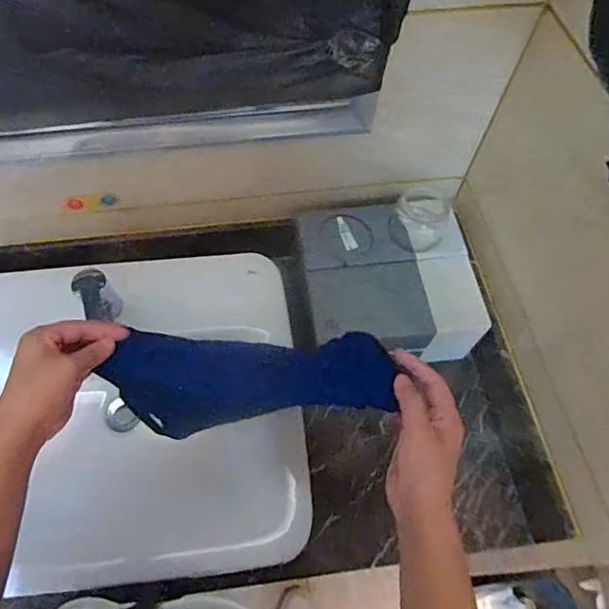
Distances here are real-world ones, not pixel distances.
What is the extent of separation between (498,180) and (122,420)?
26.58 inches

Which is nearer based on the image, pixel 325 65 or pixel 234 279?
pixel 325 65

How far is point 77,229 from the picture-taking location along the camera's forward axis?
2.621ft

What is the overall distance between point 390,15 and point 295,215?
0.387m

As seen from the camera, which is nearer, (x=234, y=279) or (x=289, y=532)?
(x=289, y=532)

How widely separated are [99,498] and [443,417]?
1.755 ft

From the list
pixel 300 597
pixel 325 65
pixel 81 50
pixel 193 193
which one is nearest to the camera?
pixel 81 50

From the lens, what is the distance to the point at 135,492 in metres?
0.775

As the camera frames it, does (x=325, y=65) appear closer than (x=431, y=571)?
No

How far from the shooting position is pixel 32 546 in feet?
2.372

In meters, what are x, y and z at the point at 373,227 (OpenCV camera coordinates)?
(0.109, -0.125, 0.840)

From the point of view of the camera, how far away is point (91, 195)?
2.493 ft

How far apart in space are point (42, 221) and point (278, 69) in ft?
1.460

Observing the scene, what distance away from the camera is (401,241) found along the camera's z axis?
0.835 m

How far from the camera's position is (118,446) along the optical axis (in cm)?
80.8

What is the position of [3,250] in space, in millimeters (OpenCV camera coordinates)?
(-486, -87, 817)

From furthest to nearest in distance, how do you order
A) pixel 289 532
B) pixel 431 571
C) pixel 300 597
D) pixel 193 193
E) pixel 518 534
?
pixel 300 597
pixel 193 193
pixel 518 534
pixel 289 532
pixel 431 571

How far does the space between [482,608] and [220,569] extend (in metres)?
0.793

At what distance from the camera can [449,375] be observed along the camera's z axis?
90.5 cm

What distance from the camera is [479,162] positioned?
2.631ft

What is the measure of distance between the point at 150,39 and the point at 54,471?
0.619 m

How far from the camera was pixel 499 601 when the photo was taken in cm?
123.0

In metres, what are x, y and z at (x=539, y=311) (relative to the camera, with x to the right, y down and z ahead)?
(0.312, 0.006, 0.728)
